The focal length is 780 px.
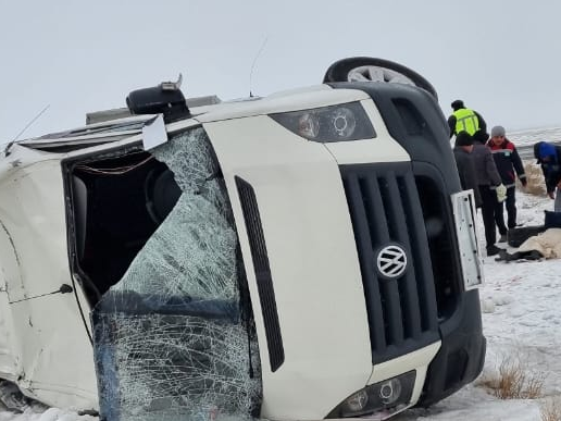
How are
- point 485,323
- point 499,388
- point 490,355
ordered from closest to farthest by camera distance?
point 499,388 → point 490,355 → point 485,323

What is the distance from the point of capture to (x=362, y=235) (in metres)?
3.59

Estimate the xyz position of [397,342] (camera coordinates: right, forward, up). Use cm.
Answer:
(54, 365, -61)

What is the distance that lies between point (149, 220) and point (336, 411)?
209 centimetres

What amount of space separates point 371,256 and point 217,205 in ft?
2.48

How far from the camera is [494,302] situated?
23.0 ft

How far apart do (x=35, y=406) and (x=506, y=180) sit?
7.06 metres

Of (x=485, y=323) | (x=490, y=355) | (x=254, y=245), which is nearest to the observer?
(x=254, y=245)

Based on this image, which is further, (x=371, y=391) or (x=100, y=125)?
(x=100, y=125)

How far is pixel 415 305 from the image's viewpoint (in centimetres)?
369

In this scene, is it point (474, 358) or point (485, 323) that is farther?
point (485, 323)

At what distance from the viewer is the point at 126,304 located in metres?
3.79

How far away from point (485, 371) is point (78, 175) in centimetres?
272

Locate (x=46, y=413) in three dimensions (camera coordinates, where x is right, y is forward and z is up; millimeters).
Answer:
(-1326, 4282, -1152)

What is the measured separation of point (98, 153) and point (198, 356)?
117 cm

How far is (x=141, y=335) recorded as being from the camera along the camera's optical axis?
3774mm

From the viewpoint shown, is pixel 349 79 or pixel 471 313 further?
pixel 349 79

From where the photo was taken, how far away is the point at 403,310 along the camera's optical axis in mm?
3701

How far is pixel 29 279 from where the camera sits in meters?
4.24

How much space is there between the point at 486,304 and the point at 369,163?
3641 mm

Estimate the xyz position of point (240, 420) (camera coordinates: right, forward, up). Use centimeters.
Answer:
(-19, 374, -102)

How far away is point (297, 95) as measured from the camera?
13.0ft

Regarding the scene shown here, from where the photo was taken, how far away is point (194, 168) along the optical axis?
377 cm
